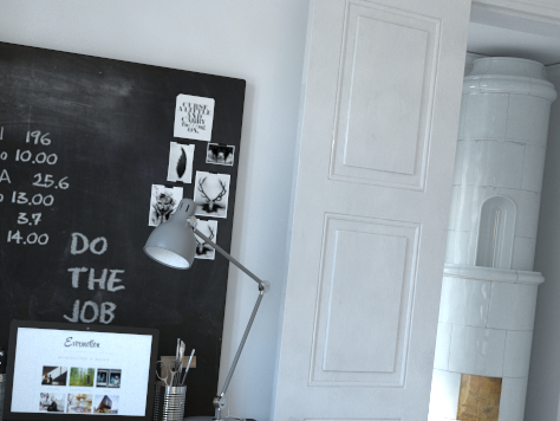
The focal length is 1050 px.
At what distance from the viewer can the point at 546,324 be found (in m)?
7.39

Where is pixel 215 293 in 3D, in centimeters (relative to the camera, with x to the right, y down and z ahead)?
(-22, 29, 358)

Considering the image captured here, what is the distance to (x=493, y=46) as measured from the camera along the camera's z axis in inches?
280

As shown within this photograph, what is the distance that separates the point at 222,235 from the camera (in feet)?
11.8

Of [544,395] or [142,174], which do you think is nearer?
[142,174]

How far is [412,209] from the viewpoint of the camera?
3800 mm

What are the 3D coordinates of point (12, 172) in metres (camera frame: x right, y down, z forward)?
(-0.85, -0.12, 3.33)

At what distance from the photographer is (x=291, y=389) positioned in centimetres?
356

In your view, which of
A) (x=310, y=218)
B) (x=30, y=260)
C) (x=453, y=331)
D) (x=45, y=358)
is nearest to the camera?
(x=45, y=358)

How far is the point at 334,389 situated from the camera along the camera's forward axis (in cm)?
365

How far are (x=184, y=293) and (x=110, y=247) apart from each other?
299 millimetres

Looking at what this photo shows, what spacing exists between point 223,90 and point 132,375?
104cm

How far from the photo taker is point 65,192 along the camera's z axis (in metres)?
3.39

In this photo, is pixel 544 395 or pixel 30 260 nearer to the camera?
pixel 30 260

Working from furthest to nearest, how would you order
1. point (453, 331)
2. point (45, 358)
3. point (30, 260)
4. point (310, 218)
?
point (453, 331) → point (310, 218) → point (30, 260) → point (45, 358)

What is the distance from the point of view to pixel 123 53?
352 centimetres

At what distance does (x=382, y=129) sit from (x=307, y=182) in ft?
1.18

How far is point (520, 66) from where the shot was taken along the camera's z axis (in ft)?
23.1

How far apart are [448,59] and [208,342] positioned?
1.35 metres

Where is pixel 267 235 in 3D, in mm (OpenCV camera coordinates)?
(-44, 91, 3708)

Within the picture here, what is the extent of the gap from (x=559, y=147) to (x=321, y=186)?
4.32 metres

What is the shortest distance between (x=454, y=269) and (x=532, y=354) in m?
1.08
